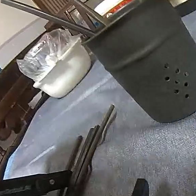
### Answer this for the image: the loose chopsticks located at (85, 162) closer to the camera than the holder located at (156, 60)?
no

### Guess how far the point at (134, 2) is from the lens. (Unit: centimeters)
About 18.4 centimeters.

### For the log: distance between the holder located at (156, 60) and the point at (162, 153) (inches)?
approx 2.9 inches

